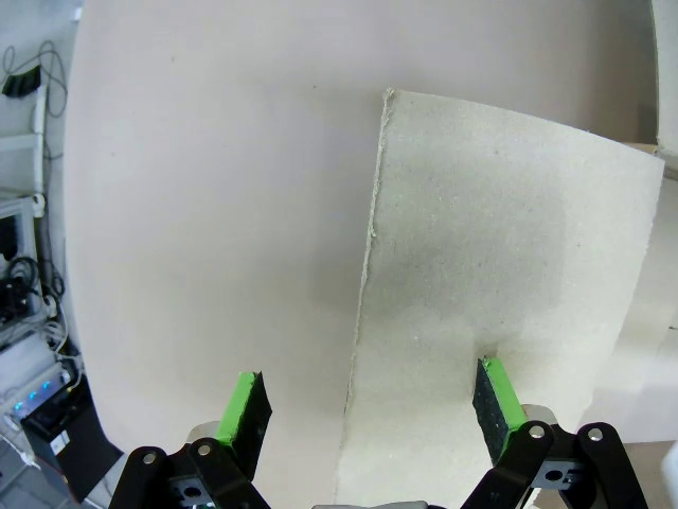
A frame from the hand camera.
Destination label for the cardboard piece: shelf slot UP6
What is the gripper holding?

The gripper's jaws are open and don't appear to be holding anything.

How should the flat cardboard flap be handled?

Grip it gently by its edge so it doesn't crease or tear.

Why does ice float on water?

Ice is less dense than liquid water, so it floats.

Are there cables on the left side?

Yes, there are.

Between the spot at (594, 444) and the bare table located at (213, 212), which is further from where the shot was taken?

The bare table located at (213, 212).

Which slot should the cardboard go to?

Shelf slot UP6

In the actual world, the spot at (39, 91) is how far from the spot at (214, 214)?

1.823 metres.

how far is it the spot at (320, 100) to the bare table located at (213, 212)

0.116 metres.

